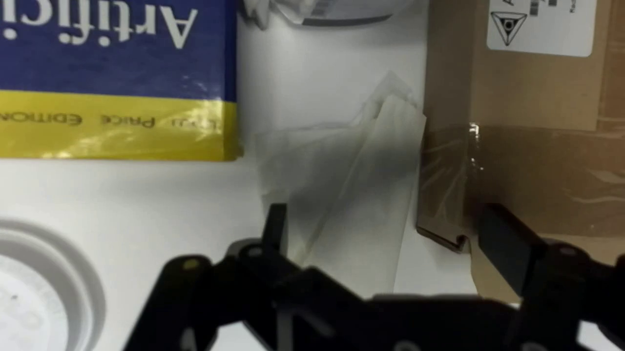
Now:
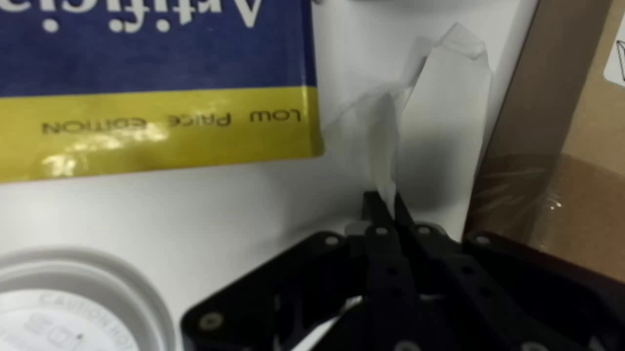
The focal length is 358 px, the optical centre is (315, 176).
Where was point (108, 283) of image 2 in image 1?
[48, 254]
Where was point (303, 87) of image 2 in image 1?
[222, 102]
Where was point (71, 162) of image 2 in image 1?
[12, 145]
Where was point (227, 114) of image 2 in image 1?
[152, 118]
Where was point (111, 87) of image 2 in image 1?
[54, 87]
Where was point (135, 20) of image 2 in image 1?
[81, 35]
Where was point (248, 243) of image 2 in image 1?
[180, 233]
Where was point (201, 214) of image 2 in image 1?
[140, 202]
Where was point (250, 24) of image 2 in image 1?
[179, 46]
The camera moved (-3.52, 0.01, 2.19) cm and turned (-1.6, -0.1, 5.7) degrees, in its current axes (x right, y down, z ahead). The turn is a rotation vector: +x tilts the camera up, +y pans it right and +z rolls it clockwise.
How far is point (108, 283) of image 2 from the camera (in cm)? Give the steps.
Same point in image 1: (48, 254)
Lens distortion: small
With the camera's turn undone = (48, 254) rotated by (1.6, 0.1, -5.7) degrees = (59, 269)
Shift in x = 59 - 108 = -49 px
Pixels from centre = 59 - 315 = -256 px
Depth = (focal length * move right - pixels from centre * move ahead) / shift = (358 * (-3.52) - (-256) * 2.19) / (-49) = (-1260.16 - (-560.64)) / (-49) = -699.52 / (-49) = 14.3 cm
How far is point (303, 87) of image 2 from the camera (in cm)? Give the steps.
Same point in image 1: (222, 102)
Lens distortion: small
With the camera's turn undone = (222, 102) rotated by (1.6, 0.1, -5.7) degrees = (215, 101)
Shift in x = 215 - 303 = -88 px
Pixels from centre = 215 - 315 = -100 px
Depth = (focal length * move right - pixels from centre * move ahead) / shift = (358 * (-3.52) - (-100) * 2.19) / (-88) = (-1260.16 - (-219)) / (-88) = -1041.16 / (-88) = 11.8 cm
